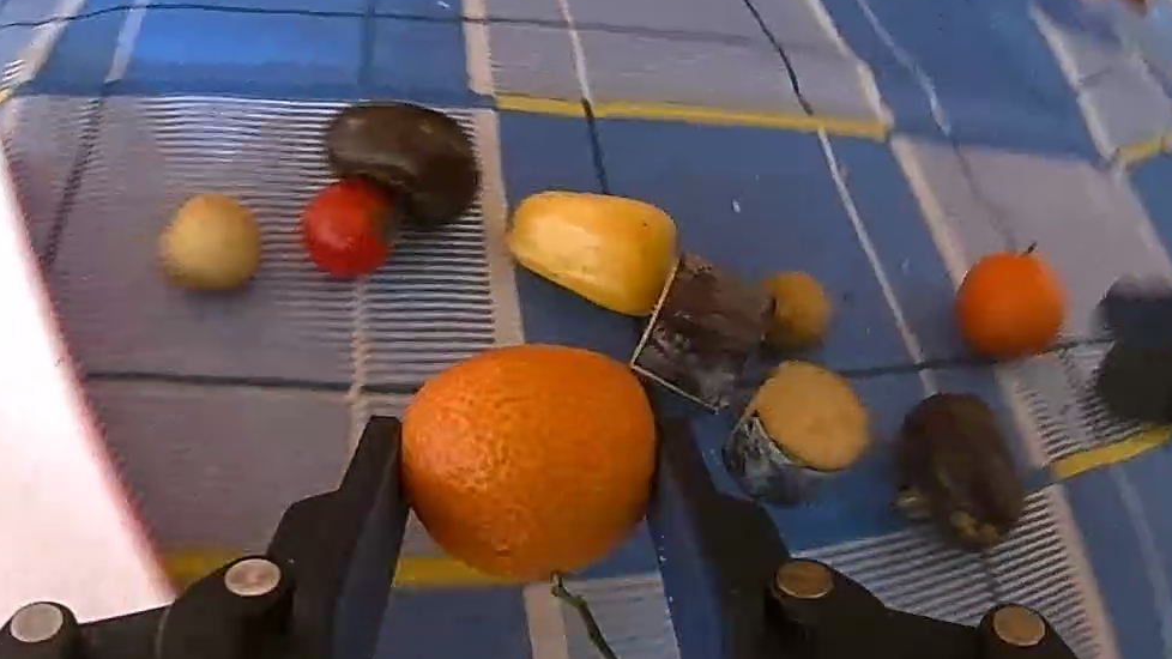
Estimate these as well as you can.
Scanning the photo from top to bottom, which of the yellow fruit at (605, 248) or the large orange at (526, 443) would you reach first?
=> the yellow fruit
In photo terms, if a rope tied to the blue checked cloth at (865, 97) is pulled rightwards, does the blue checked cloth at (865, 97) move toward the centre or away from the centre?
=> away from the centre
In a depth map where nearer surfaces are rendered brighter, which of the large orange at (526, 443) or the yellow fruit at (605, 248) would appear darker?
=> the yellow fruit
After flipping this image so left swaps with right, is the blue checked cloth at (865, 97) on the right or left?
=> left
